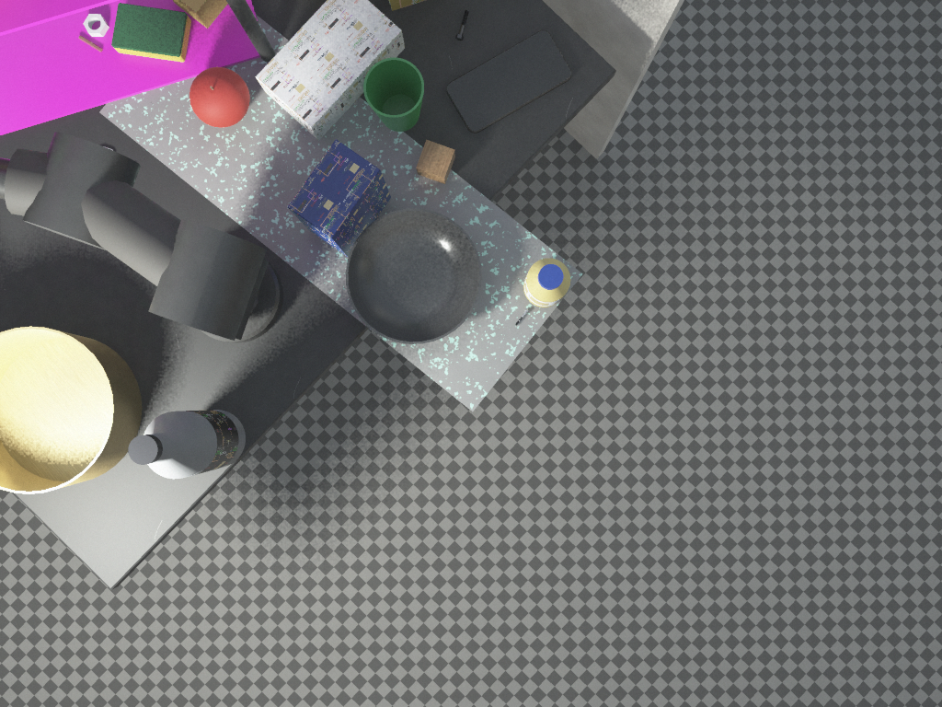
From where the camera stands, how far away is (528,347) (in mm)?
2049

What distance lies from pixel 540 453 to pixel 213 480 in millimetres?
847

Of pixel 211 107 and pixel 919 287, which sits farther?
pixel 919 287

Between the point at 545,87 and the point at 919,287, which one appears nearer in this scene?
the point at 545,87

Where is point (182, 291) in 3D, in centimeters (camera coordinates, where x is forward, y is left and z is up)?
(103.1, 29.0, 6.2)

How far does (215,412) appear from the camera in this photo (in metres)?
1.27

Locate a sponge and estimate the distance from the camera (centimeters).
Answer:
[151,32], 132.8 centimeters

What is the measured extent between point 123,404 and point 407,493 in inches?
33.65

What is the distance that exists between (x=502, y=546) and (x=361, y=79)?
1.05 m

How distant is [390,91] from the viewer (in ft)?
4.40

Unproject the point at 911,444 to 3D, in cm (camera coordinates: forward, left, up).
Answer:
(204.0, -87.5, -18.0)

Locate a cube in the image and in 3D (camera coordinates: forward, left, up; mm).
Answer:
(435, 161), at (1316, 45, 246)

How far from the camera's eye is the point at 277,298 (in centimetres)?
131.5

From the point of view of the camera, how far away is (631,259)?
6.749ft

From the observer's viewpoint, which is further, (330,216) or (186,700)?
(186,700)

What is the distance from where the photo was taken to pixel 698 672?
2.02 meters

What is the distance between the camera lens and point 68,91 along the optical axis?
1.35 metres

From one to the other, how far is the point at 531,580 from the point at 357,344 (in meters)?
0.58

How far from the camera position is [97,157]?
3.556 ft
